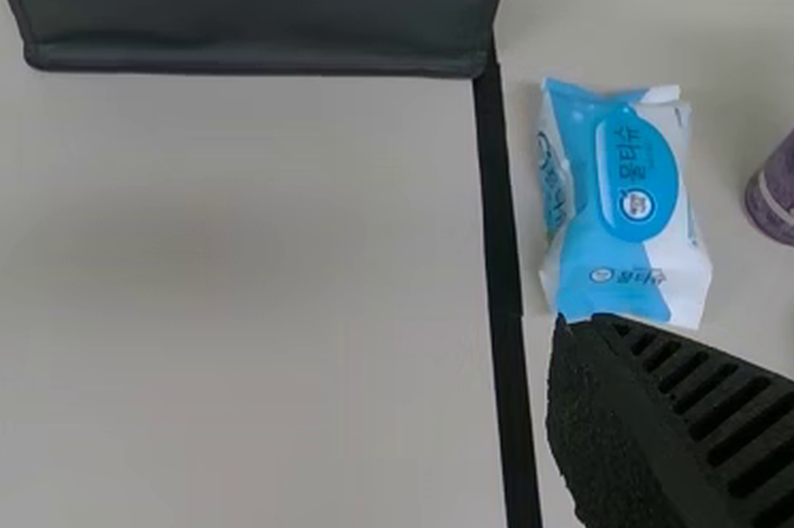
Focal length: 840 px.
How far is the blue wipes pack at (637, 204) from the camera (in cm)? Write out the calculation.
Real size ≈ 7.8 cm
Opposite edges: (544, 206), (689, 204)
Size in pixels = √((689 - 544)² + (206 - 204)²) = 145 px
Distance = focal length × real size / size in pixels = 840 × 7.8 / 145 = 45.2 cm
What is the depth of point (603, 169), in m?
0.447
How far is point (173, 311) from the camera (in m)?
0.468
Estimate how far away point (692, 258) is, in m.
0.437
